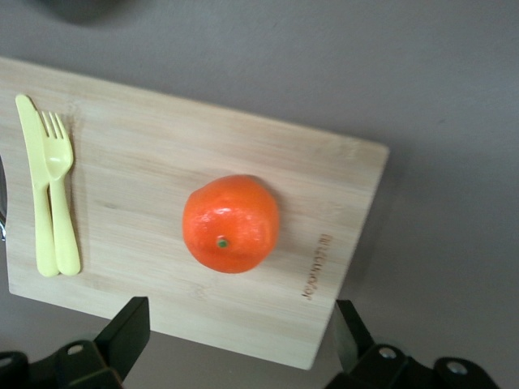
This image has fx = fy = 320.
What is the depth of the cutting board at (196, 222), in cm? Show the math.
Actual span ≈ 32.6 cm
Edges: (6, 179), (351, 258)
Span in pixels = sqrt((351 - 6)^2 + (258 - 179)^2) = 354 px
Distance from the camera = focal length * actual span / span in pixels = 320 * 32.6 / 354 = 29.5 cm
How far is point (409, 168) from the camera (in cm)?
26.3
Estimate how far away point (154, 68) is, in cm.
25.6
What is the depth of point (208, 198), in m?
0.228
